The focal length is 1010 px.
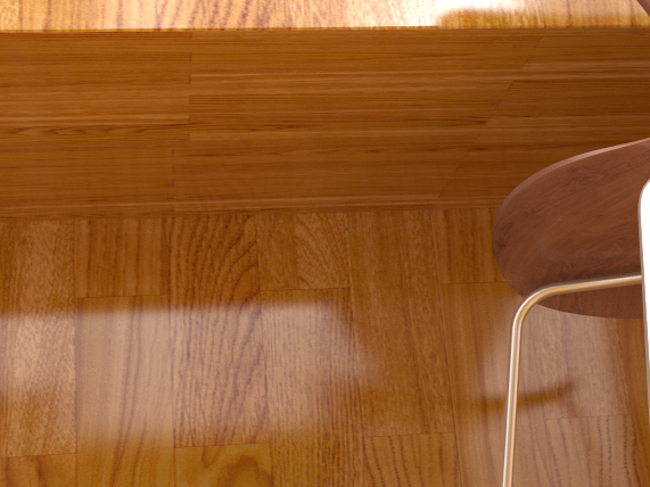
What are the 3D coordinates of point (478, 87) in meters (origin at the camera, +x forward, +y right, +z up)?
(1.04, 0.16, 0.16)

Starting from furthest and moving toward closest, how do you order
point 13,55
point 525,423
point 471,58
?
point 525,423 → point 471,58 → point 13,55

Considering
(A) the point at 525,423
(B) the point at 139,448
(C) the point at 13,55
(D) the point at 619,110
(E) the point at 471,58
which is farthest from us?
(A) the point at 525,423

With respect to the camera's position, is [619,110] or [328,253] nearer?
[619,110]

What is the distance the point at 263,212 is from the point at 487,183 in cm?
29

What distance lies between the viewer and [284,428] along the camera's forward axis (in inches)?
48.7

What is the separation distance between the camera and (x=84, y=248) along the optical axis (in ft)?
4.20

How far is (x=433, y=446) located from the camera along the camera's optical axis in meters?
1.26

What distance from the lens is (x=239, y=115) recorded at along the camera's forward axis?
1054 mm

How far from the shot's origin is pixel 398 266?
1.33 m

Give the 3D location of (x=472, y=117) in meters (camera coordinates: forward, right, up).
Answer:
(1.11, 0.16, 0.14)

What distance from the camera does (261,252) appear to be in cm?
131

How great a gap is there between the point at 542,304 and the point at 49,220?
0.63 m

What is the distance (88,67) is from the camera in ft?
3.07

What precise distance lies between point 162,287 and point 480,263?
0.42 m

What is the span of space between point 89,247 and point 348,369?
1.20 ft

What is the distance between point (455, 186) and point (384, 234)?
12cm

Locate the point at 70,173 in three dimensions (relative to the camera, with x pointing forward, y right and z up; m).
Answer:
(1.15, -0.29, 0.08)

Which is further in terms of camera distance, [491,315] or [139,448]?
[491,315]

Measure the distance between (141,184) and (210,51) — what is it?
31cm

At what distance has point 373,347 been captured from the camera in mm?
1290

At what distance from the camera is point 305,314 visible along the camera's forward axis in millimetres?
1292

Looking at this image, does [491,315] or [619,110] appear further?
[491,315]
